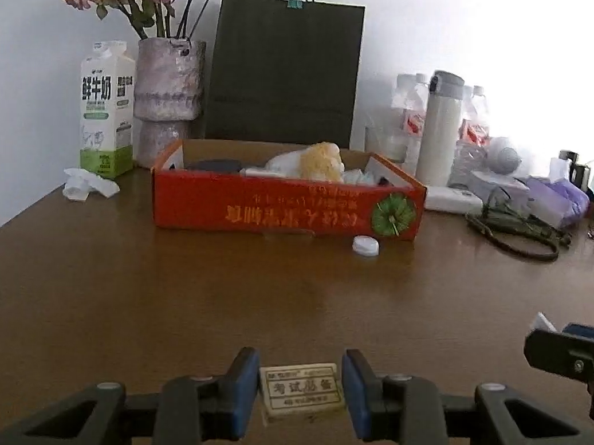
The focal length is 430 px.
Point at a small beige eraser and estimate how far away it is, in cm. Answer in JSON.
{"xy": [303, 393], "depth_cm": 13.1}
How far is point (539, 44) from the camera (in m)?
0.766
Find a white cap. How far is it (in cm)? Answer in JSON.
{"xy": [366, 247], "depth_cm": 48.2}
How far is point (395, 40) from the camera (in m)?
0.770
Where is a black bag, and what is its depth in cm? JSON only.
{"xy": [283, 71], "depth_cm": 68.4}
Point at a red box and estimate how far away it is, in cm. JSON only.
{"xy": [286, 205], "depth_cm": 49.0}
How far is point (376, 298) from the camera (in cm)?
39.3
